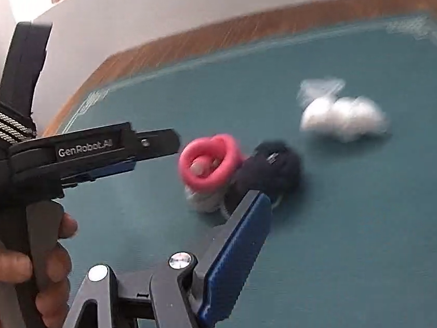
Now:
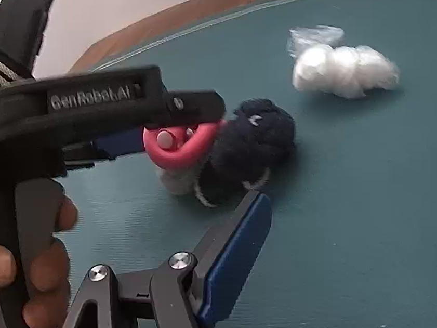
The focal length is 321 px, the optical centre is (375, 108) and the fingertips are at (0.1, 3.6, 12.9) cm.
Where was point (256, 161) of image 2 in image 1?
[273, 190]
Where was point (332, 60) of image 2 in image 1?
[333, 109]
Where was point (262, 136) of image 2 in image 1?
[278, 171]
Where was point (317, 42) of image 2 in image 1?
[322, 93]
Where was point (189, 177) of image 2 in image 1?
[215, 198]
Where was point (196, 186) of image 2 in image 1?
[222, 205]
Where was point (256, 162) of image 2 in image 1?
[273, 190]
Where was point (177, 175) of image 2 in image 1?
[206, 196]
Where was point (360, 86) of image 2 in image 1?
[356, 131]
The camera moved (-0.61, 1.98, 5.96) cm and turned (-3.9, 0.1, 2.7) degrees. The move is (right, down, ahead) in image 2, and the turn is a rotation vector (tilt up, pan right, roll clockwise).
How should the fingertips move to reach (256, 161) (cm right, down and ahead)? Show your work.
Same point in image 1: (273, 190)
Lens distortion: small
With the camera's turn undone = (273, 190) rotated by (3.9, -0.1, -2.7) degrees = (277, 172)
Parallax in x = 277 - 256 = 21 px
Pixels from centre = 277 - 375 = -98 px
Depth = (focal length * move right - pixels from centre * move ahead) / parallax = (321 * (-0.61) - (-98) * 5.96) / 21 = (-195.81 - (-584.08)) / 21 = 388.27 / 21 = 18.5 cm
Right of the camera: about -7.2 cm
Down from the camera: about 3.2 cm
From the fingertips = (right, down, depth) - fingertips = (-7.2, 3.2, 18.5) - (0.1, 3.6, 12.9) = (-7.3, -0.4, 5.6) cm
Between the fingers? no
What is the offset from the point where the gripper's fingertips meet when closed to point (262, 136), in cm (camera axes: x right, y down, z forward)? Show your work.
Same point in image 1: (278, 171)
Lens distortion: small
With the camera's turn undone = (278, 171) rotated by (3.9, -0.1, -2.7) degrees = (281, 153)
Parallax in x = 281 - 262 = 19 px
Pixels from centre = 281 - 375 = -94 px
Depth = (focal length * move right - pixels from centre * move ahead) / parallax = (321 * (-0.61) - (-94) * 5.96) / 19 = (-195.81 - (-560.24)) / 19 = 364.43 / 19 = 19.2 cm
Right of the camera: about -7.1 cm
Down from the camera: about 1.8 cm
From the fingertips = (right, down, depth) - fingertips = (-7.1, 1.8, 19.2) - (0.1, 3.6, 12.9) = (-7.2, -1.8, 6.3) cm
Between the fingers? no
